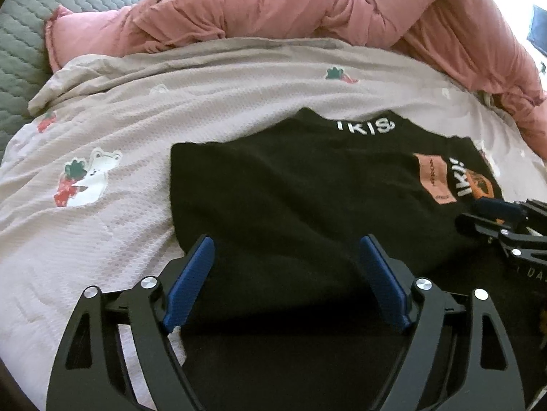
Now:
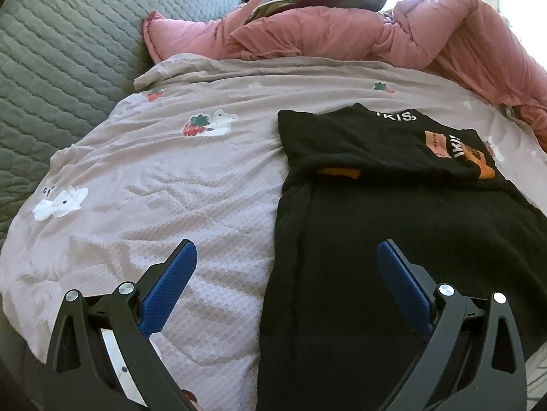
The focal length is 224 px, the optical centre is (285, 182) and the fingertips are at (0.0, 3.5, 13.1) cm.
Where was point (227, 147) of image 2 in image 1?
[97, 233]
